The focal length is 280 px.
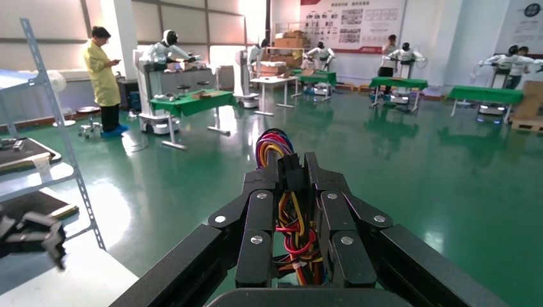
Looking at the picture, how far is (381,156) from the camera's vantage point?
4.12 metres

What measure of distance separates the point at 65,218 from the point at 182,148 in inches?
97.57

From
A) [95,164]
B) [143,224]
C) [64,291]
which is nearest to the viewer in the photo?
[64,291]

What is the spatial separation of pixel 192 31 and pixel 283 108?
3.43m

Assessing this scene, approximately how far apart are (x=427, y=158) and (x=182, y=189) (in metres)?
3.40

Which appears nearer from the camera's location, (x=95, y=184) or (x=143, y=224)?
(x=143, y=224)

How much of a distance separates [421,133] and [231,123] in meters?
3.58

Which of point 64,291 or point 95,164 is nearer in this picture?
point 64,291

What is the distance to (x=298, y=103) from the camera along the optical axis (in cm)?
732.1

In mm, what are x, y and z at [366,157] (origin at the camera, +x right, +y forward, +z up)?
(1354, 4086, -5)

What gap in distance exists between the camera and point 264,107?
6683mm

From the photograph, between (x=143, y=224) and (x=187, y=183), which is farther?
(x=187, y=183)

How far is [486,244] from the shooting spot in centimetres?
235.7

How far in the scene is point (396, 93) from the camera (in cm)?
726.9

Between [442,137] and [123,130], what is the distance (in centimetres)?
568.3

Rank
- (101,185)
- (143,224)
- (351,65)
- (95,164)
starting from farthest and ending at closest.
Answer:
(351,65)
(95,164)
(101,185)
(143,224)

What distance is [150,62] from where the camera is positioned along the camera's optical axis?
13.555 ft

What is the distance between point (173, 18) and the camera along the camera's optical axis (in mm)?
7141

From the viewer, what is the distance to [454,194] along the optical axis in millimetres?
3101

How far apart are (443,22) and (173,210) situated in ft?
25.14

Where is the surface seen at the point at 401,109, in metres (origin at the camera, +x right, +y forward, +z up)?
(3.112, 6.815, 1.153)

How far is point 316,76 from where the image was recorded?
773.2cm

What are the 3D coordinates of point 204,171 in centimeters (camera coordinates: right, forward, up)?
(-85.4, 343.3, -18.5)
